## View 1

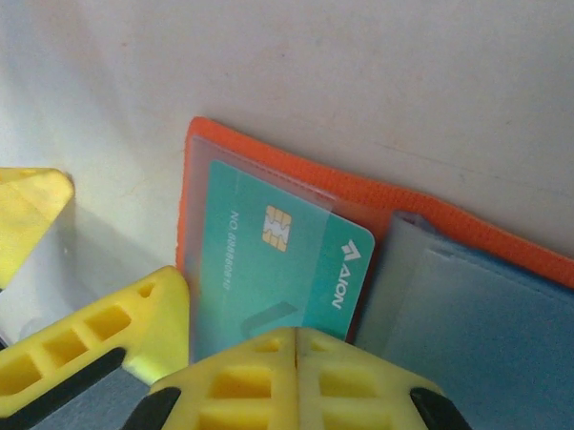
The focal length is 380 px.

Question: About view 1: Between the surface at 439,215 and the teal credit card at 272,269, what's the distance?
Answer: The distance from the surface at 439,215 to the teal credit card at 272,269 is 4.8 cm.

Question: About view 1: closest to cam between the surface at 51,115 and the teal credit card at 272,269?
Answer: Checking the surface at 51,115 against the teal credit card at 272,269, the one with less depth is the teal credit card at 272,269.

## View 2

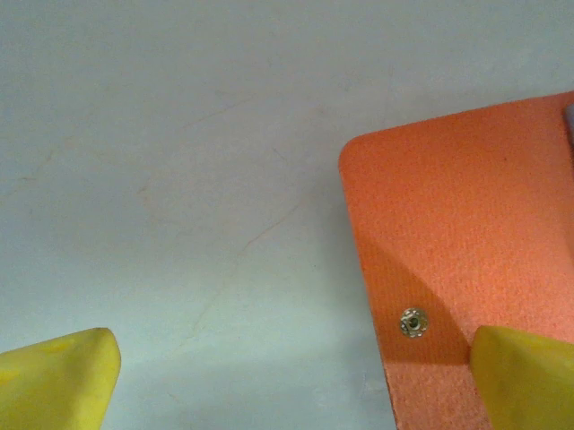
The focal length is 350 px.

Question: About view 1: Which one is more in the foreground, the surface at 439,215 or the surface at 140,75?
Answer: Of the surface at 439,215 and the surface at 140,75, the one in front from the camera's view is the surface at 439,215.

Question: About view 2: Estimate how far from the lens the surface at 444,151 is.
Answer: The distance between the lens and the surface at 444,151 is 9.4 cm.

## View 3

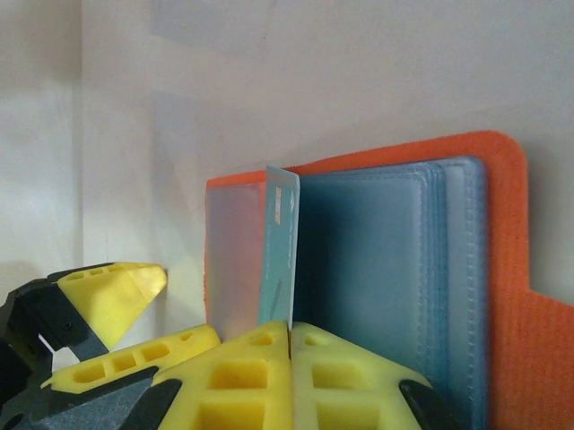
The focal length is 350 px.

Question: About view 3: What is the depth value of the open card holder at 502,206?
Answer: The estimated depth of the open card holder at 502,206 from the camera is 6.8 cm.

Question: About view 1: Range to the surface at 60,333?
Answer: The depth of the surface at 60,333 is 10.0 cm.

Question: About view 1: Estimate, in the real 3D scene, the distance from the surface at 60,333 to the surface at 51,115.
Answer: The 3D distance between the surface at 60,333 and the surface at 51,115 comes to 12.6 cm.

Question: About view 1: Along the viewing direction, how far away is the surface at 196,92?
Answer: The distance from the camera to the surface at 196,92 is 11.8 cm.

